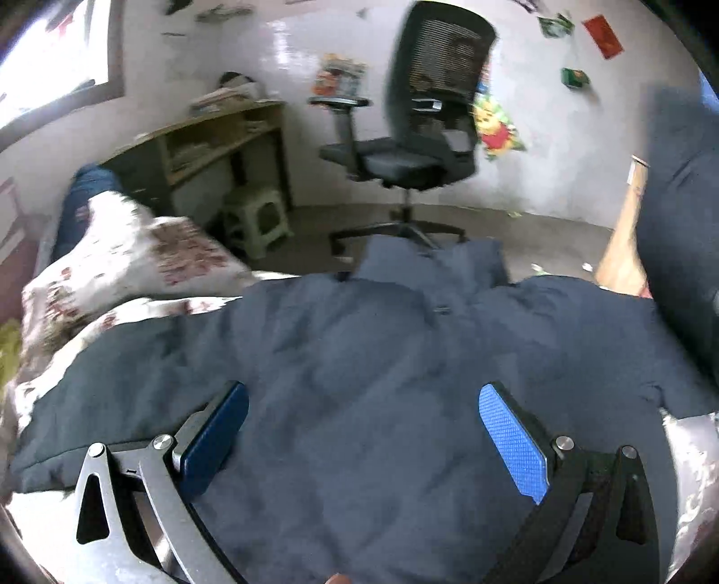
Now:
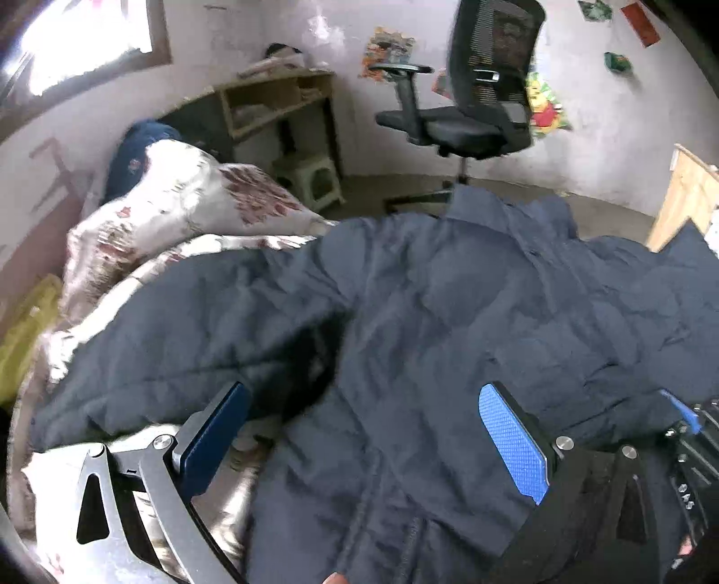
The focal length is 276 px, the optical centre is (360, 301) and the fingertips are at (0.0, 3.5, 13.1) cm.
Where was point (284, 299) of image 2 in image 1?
[189, 376]
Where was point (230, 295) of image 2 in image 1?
[146, 370]
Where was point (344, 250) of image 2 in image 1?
[247, 321]
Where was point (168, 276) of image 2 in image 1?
[102, 343]
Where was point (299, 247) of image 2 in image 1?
[215, 312]
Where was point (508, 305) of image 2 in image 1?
[399, 381]
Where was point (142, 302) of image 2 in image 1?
[83, 366]
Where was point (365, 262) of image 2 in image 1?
[263, 334]
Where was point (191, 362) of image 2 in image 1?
[119, 432]
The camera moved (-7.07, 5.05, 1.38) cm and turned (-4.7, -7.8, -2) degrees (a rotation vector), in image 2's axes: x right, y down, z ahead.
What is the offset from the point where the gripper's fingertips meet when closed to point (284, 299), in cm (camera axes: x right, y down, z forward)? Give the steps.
In image 1: (189, 376)
Lens distortion: too large to triangulate
Depth: about 24.6 cm
Right of the camera: about -7.0 cm
Down from the camera: about -0.2 cm
Offset = (right, down, depth) - fingertips = (-7.0, -0.2, 24.6) - (0.0, 3.5, 13.1) = (-7.0, -3.7, 11.5) cm
If I closed now, would that point be between the fingertips? no
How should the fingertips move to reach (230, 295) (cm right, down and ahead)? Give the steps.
In image 1: (146, 370)
Lens distortion: too large to triangulate
Depth: about 23.3 cm
Right of the camera: about -12.0 cm
Down from the camera: about -0.6 cm
Offset = (right, down, depth) - fingertips = (-12.0, -0.6, 23.3) - (0.0, 3.5, 13.1) = (-12.0, -4.1, 10.2) cm
If I closed now, would that point be between the fingertips? no
